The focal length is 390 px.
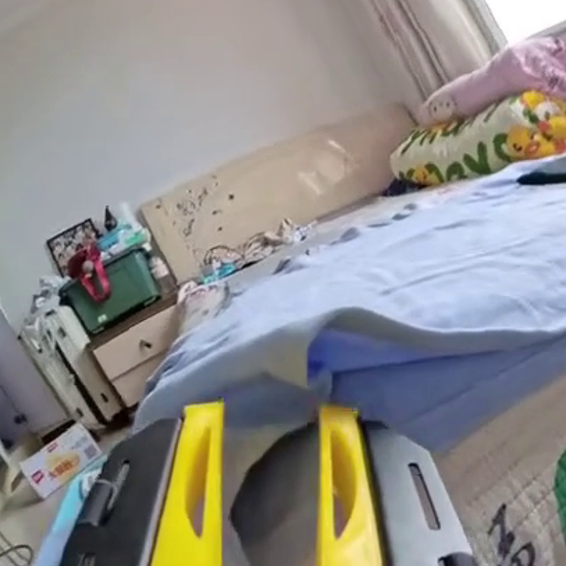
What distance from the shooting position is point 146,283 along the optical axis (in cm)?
282.7

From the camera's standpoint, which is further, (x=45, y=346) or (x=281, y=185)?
(x=281, y=185)

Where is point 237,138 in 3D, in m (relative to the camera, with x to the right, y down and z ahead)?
(-0.378, -1.266, 3.348)

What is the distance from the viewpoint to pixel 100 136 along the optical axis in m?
3.076

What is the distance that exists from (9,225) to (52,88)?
1.254 meters

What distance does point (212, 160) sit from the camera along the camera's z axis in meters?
3.305

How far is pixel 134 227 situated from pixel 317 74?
2142 millimetres

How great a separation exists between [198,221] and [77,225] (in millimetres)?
1024

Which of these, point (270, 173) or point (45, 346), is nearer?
point (45, 346)

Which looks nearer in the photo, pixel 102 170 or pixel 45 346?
pixel 45 346

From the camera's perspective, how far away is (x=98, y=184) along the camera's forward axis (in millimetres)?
3087

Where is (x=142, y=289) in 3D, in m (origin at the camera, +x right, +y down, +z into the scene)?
(-1.036, 0.020, 2.817)

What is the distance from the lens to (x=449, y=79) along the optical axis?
2876 mm

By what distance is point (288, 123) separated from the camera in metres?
3.440

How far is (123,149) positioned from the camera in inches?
123.19

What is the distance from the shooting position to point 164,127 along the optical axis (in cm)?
320.5

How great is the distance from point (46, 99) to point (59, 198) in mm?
926

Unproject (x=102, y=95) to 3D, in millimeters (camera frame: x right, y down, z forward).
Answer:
(-1486, -1699, 3052)

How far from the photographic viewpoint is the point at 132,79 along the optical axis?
10.200 ft

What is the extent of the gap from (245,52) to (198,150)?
1.039 metres

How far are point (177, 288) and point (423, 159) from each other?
198.9 cm
